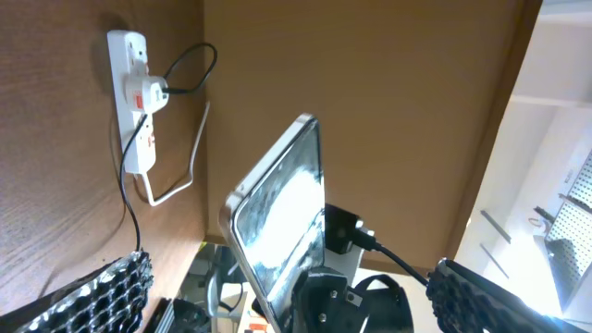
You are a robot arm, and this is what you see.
distance from fingertips to the white socket strip at x=132, y=55:
427 mm
